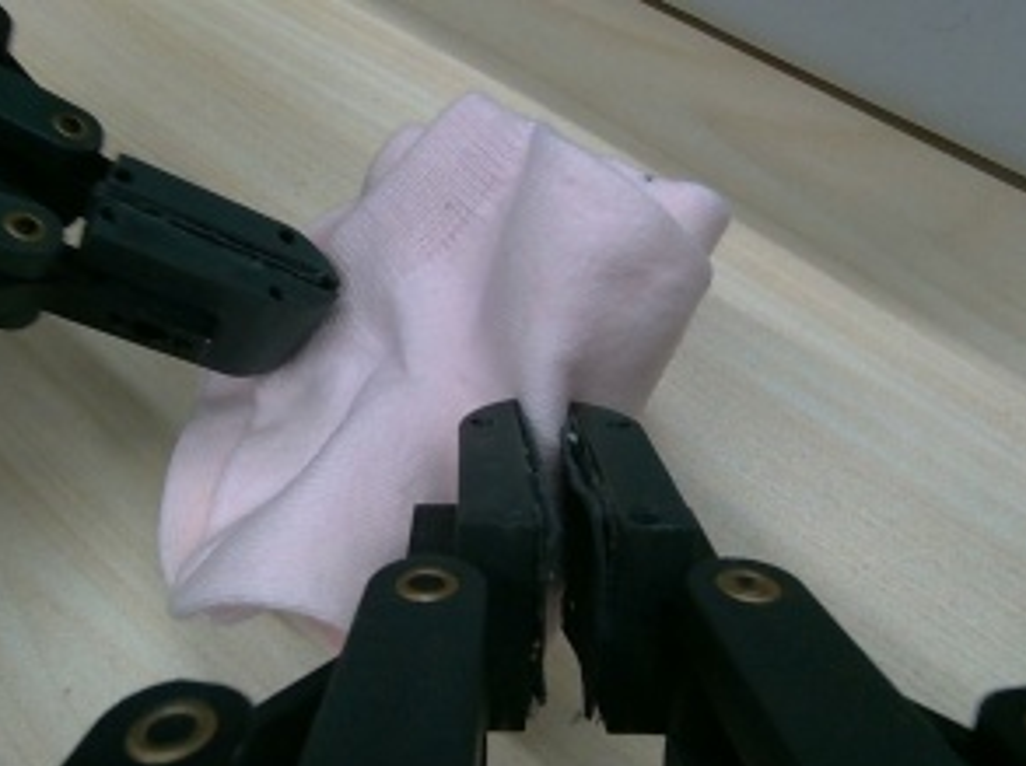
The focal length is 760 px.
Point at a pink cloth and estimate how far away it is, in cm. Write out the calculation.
Position in the image: (520, 253)
Edge pixels: (273, 607), (591, 156)
Apparent span = sqrt((591 - 273)**2 + (607 - 156)**2) = 552 px
True span ~ 6.6 cm
Depth = focal length * true span / apparent span = 760 * 6.6 / 552 = 9.1 cm
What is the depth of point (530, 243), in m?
0.089
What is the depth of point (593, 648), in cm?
7.4
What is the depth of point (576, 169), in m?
0.087
